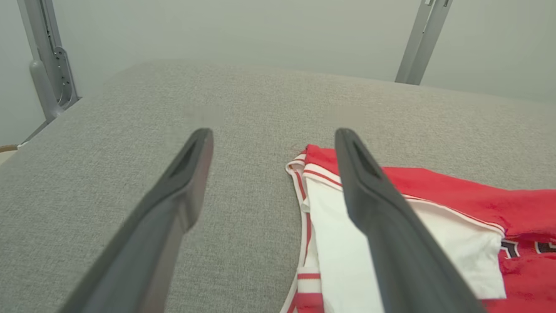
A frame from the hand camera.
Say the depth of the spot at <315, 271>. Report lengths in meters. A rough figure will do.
0.22 m
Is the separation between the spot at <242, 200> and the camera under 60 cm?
Yep
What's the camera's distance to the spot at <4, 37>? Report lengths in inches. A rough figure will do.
24 in
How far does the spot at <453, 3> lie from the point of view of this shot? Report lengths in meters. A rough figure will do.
0.71 m
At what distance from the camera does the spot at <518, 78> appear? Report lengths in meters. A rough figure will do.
0.82 m
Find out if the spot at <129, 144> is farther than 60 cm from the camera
Nope
